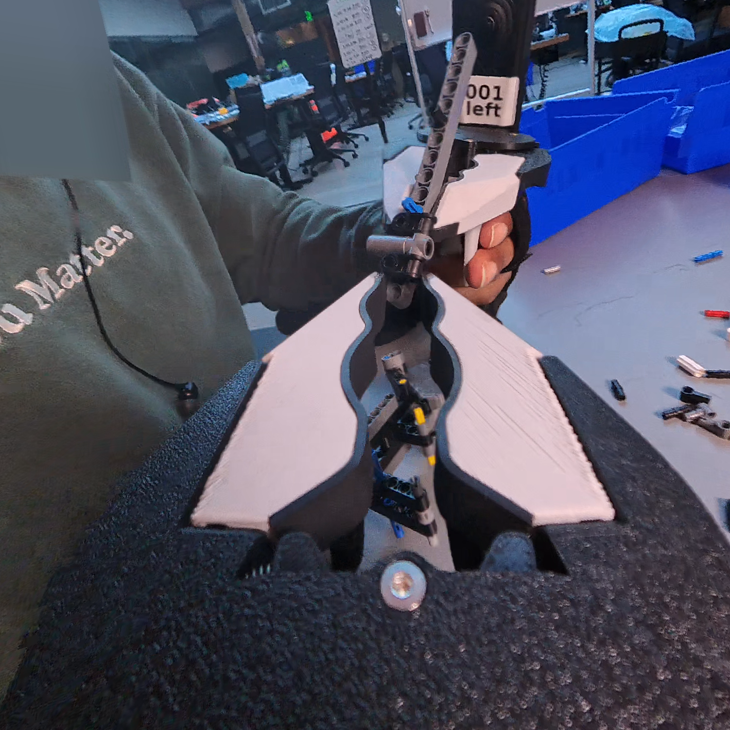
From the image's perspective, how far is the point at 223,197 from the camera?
0.40 metres

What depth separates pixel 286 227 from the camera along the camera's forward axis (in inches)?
16.83

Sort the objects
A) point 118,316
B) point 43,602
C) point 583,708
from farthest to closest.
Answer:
point 118,316 → point 43,602 → point 583,708

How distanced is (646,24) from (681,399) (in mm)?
2574

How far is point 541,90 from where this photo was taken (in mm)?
3277

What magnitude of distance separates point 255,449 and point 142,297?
0.25 metres

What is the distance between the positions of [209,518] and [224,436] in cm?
1.6

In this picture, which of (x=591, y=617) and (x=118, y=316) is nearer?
(x=591, y=617)

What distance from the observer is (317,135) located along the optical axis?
4.53 metres

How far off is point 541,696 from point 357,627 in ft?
0.07

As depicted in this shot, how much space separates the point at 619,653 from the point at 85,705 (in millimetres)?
56

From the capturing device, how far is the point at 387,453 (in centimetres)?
25.1

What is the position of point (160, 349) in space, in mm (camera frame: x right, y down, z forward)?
(-131, -14, 288)

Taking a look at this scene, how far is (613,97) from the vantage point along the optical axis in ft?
1.65

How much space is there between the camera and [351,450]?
0.08 metres

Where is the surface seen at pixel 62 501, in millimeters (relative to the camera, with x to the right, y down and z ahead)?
(-141, 61, 222)

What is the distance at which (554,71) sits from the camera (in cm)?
423.6

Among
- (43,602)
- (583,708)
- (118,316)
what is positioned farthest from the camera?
(118,316)

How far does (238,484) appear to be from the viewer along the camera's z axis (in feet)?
0.24

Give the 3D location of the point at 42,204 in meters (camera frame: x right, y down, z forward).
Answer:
(-0.174, -0.091, 0.239)

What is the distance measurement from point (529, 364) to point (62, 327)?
24.3 cm

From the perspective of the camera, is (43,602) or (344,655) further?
(43,602)
